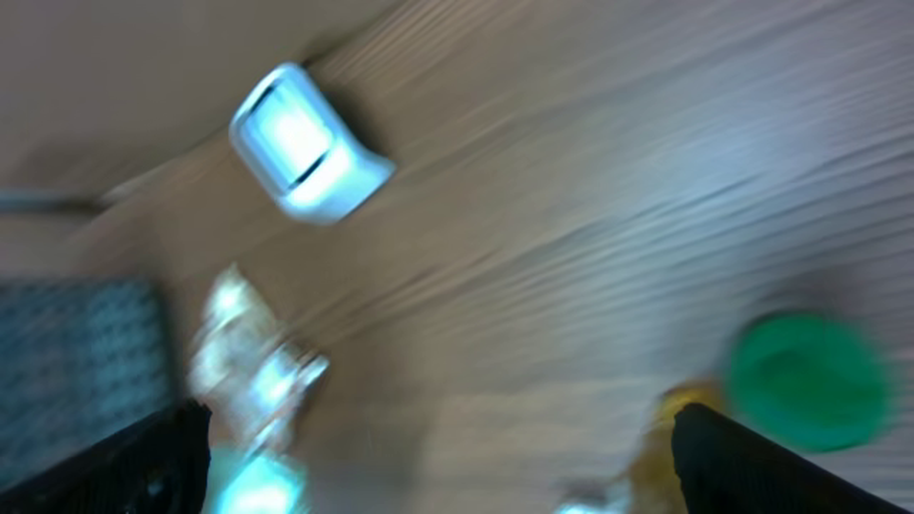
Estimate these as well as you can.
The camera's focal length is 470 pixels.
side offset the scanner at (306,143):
left by 13 cm
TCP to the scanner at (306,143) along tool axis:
35 cm
